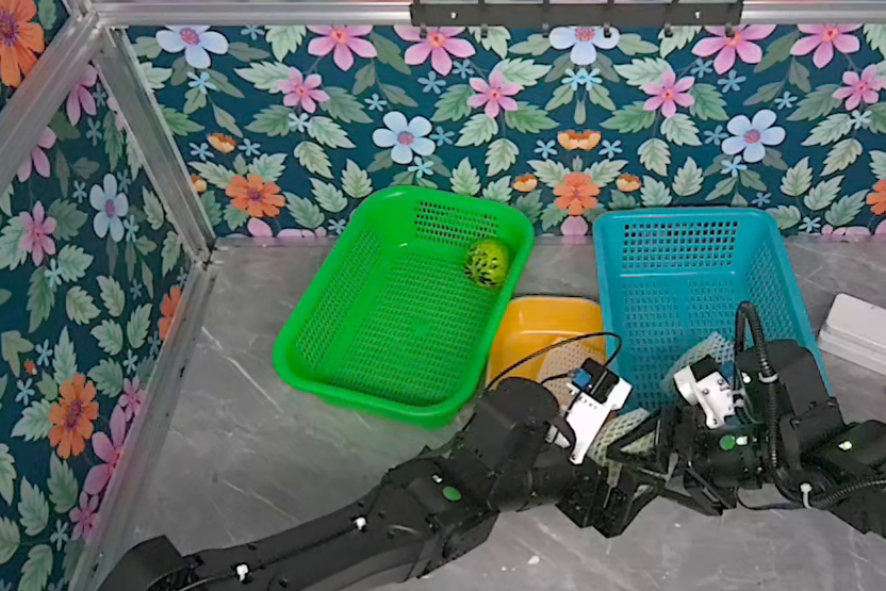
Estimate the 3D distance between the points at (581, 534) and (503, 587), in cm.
11.2
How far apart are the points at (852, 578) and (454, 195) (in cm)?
74.7
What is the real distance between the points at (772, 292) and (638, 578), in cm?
43.1
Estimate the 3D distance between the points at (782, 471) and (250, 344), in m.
0.77
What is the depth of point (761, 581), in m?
0.89
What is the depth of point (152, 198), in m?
1.14
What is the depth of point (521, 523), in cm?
94.2
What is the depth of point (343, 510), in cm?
56.2
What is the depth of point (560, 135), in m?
1.12
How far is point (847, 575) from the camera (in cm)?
89.8
